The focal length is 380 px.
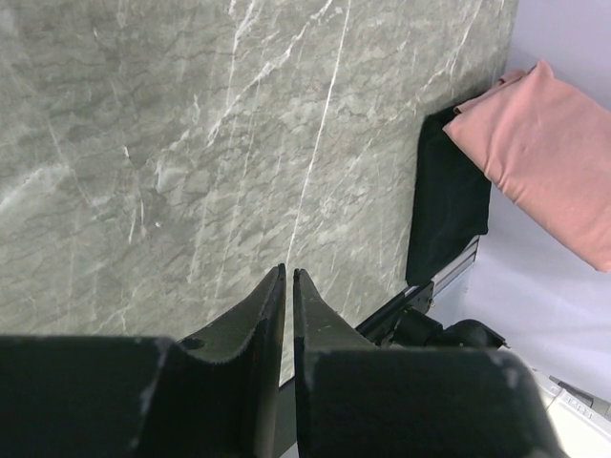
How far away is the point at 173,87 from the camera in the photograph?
0.790 feet

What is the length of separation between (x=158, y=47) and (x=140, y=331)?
20.2cm

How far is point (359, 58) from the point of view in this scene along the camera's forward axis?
352 millimetres

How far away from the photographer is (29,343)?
0.034m

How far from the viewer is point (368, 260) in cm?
48.8

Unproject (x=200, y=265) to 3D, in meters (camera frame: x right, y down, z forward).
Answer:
(-0.084, 0.028, 0.303)

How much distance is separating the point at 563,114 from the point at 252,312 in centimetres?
51.5

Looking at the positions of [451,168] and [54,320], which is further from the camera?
[451,168]

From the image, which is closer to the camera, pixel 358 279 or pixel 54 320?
pixel 54 320

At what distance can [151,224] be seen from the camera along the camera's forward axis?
0.262 metres

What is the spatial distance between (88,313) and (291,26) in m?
0.257

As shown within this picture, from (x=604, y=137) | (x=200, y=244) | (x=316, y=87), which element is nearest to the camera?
(x=200, y=244)

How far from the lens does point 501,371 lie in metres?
0.032

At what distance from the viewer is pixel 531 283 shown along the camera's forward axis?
0.724m

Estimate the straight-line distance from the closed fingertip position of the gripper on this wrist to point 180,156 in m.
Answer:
0.154

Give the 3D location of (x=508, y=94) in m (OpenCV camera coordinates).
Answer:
(0.260, -0.174, 0.472)

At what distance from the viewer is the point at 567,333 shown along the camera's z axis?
0.710 m

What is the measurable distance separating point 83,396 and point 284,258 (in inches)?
13.45

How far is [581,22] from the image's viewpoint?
52.1 cm

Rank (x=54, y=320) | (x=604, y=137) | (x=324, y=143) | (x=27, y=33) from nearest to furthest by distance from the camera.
1. (x=27, y=33)
2. (x=54, y=320)
3. (x=324, y=143)
4. (x=604, y=137)

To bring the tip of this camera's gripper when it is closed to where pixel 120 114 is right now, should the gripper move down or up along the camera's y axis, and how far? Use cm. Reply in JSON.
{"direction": "up", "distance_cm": 8.9}

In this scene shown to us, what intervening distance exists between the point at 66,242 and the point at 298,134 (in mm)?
197

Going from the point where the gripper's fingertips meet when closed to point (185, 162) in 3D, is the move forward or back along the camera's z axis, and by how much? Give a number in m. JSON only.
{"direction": "forward", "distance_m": 0.115}

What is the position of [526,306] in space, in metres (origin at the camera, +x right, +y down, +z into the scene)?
(0.451, 0.153, 0.750)

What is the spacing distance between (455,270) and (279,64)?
1.916ft

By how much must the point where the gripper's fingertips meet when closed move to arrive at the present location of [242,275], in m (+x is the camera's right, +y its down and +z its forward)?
(-0.050, 0.022, 0.191)

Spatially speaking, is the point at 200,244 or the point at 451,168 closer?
the point at 200,244
